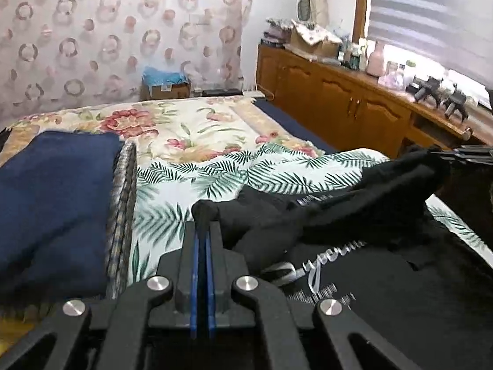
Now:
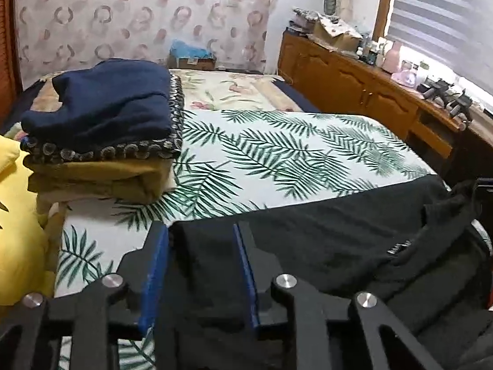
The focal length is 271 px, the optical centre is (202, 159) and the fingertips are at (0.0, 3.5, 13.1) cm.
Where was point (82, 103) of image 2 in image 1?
out of view
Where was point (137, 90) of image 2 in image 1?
[59, 216]
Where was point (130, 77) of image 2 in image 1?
[53, 186]
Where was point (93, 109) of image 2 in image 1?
[8, 253]
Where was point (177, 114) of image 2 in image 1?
[121, 230]
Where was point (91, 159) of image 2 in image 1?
[17, 320]
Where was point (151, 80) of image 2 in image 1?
[80, 192]
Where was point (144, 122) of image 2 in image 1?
[65, 281]
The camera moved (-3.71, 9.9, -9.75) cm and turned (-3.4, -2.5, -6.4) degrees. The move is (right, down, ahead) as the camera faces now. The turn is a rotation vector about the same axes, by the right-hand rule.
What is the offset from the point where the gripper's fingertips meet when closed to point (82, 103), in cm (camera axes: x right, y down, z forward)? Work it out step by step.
Same point in image 1: out of view, so can't triangulate
Depth ≈ 26.7 cm
Right of the camera ≈ -12.9 cm
Down from the camera ≈ -6.0 cm
Offset = (right, down, depth) - fingertips = (-12.9, -6.0, 26.7) - (0.0, 3.5, 13.1) = (-12.9, -9.5, 13.6) cm
Between the fingers? no
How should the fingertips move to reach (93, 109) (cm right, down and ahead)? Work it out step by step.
Same point in image 1: (8, 253)
Lens distortion: too large to triangulate
Depth ≈ 25.6 cm
Right of the camera ≈ -11.0 cm
Down from the camera ≈ -5.0 cm
Offset = (right, down, depth) - fingertips = (-11.0, -5.0, 25.6) - (0.0, 3.5, 13.1) = (-11.0, -8.5, 12.5) cm
Between the fingers? no
